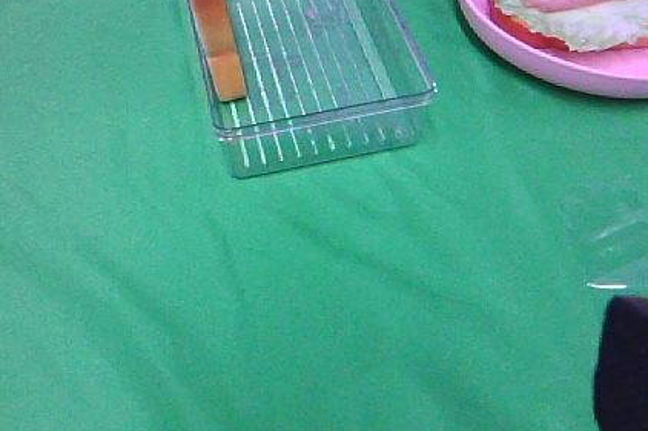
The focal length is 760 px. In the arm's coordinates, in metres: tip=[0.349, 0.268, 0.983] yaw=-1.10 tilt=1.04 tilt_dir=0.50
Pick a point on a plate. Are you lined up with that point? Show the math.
Plate: at (616, 74)
Going straight down, the gripper lands: below the picture
Error right in the picture ~ 0.195 m
Error up in the picture ~ 0.280 m
Picture right, in the arm's axes = (cos(yaw), sin(yaw)) = (cos(-1.10), sin(-1.10)) = (0.454, -0.891)
Picture up, in the arm's axes = (-sin(yaw), cos(yaw)) = (0.891, 0.454)
Move = error right * picture right + error up * picture up = 0.195 * (0.454, -0.891) + 0.280 * (0.891, 0.454) = (0.338, -0.047) m
Goal = tip + move = (0.349, 0.268) + (0.338, -0.047) = (0.687, 0.221) m
Length of the move = sqrt(0.338**2 + (-0.047)**2) = 0.341 m
Lined up (within 0.02 m)? 0.341 >= 0.02, so no
